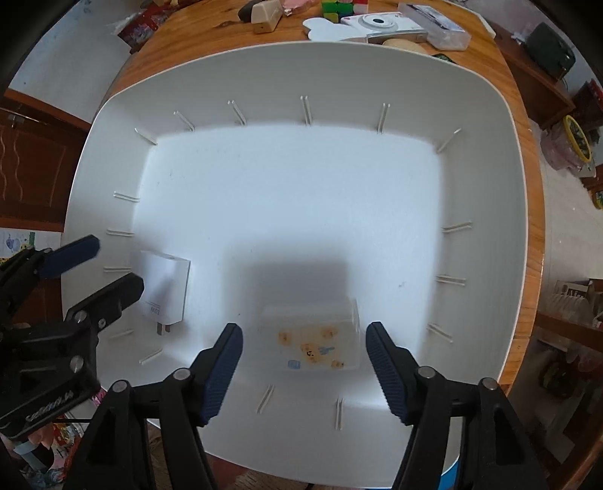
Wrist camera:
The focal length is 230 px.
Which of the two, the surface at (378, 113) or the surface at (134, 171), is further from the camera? The surface at (134, 171)
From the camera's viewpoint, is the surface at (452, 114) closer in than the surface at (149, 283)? Yes
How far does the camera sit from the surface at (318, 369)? Roughly 16.4cm
